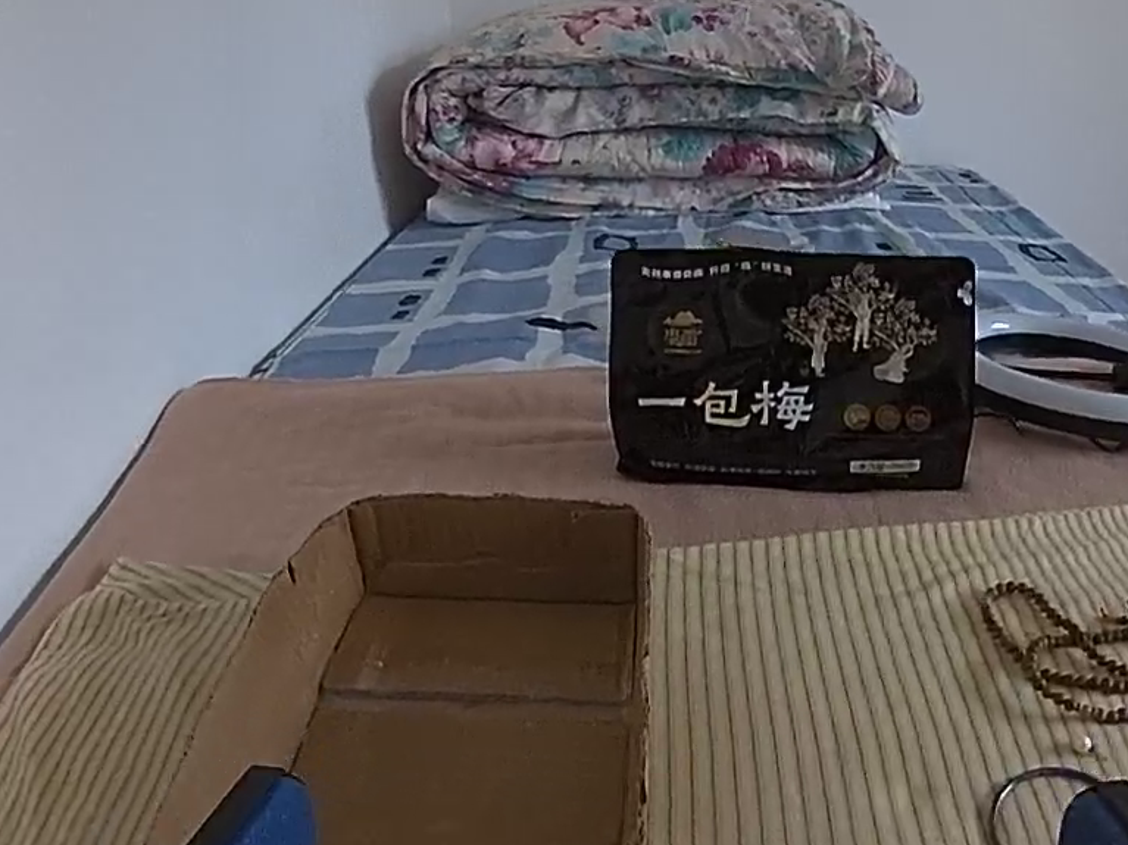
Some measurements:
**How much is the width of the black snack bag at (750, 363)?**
15.0 cm

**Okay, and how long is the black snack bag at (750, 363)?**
23.3 cm

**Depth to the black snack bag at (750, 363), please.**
57.1 cm

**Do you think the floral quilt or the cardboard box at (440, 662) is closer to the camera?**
the cardboard box

